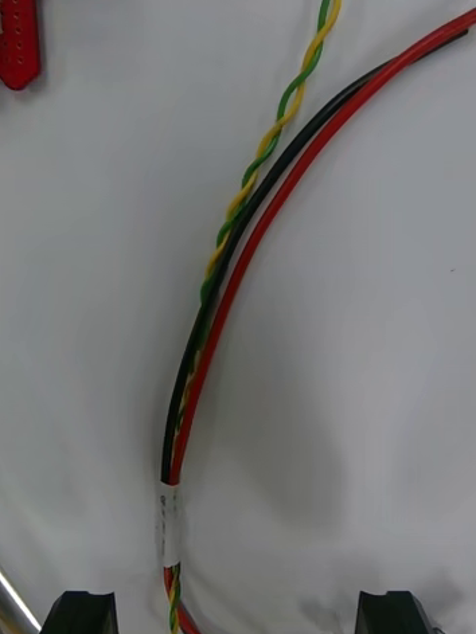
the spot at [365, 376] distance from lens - 4.0 inches
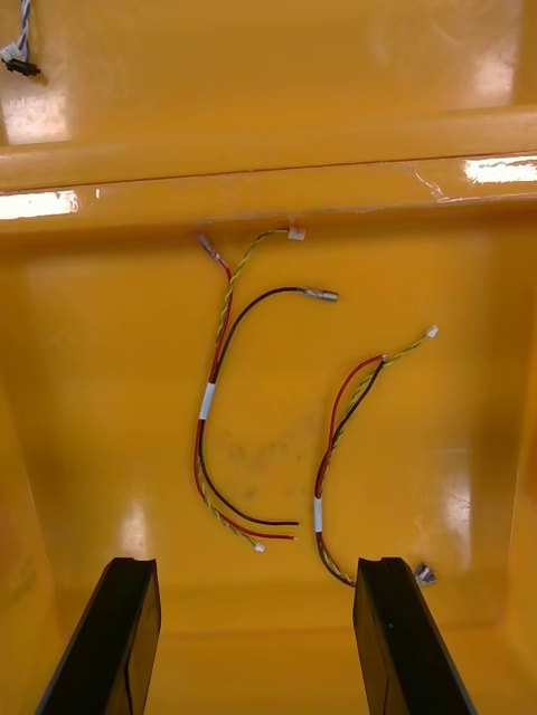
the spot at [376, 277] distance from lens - 9.2 inches
